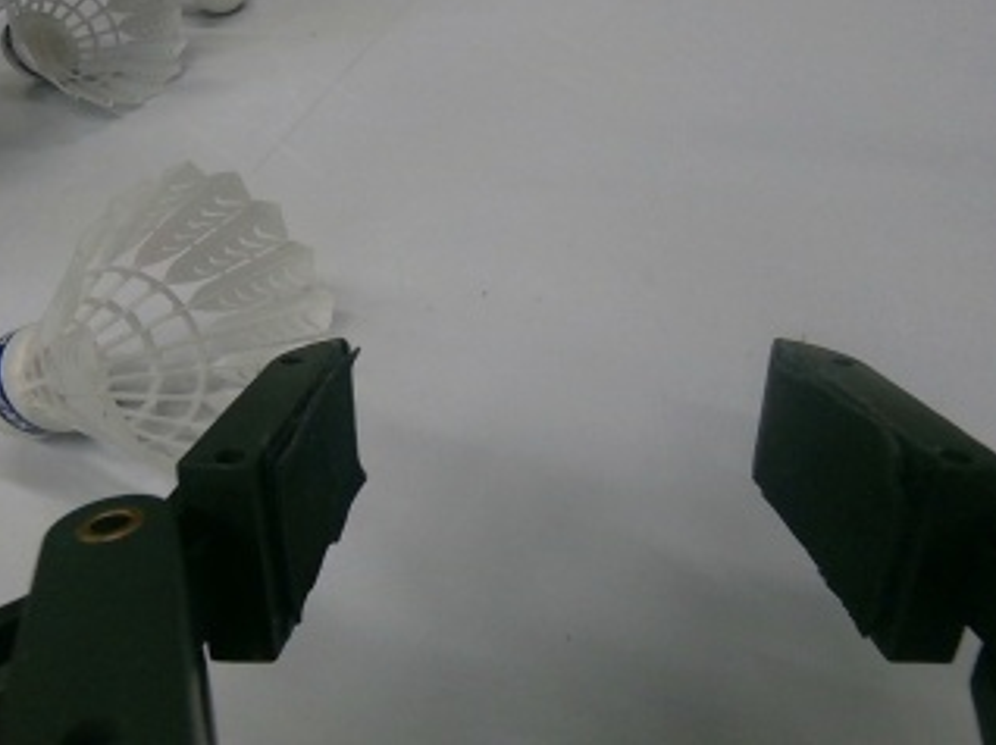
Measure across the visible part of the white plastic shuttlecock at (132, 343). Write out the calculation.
Physical span ≈ 7.4 cm
Edges: (30, 434), (278, 213)
Span in pixels = √((278 − 30)² + (434 − 213)²) = 332 px
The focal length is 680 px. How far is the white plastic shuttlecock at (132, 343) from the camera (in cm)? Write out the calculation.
Distance from the camera = focal length × physical span / span in pixels = 680 × 7.4 / 332 = 15.2 cm
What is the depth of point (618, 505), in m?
0.130
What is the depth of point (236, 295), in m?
0.153
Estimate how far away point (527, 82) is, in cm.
23.1
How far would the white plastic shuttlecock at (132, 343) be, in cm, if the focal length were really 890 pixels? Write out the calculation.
Distance from the camera = focal length × physical span / span in pixels = 890 × 7.4 / 332 = 19.8 cm
